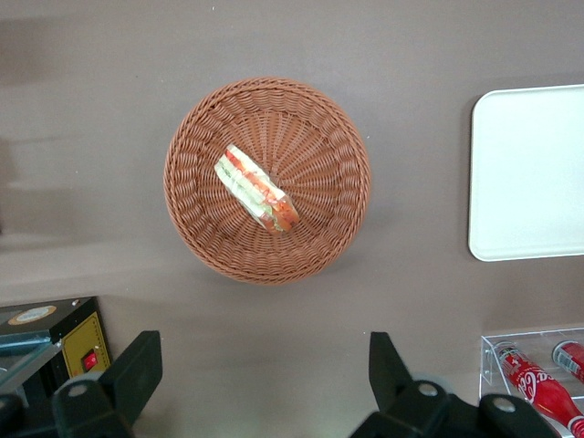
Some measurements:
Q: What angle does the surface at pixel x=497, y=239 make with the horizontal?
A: ~1°
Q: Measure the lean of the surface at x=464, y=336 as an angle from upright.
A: ~90°
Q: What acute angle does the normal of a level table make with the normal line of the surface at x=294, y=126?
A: ~2°
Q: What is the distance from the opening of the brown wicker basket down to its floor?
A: ~4.3 cm
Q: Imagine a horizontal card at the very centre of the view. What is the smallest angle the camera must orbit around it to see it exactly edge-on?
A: ~79°
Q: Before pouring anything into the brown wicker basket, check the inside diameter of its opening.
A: ~27.2 cm
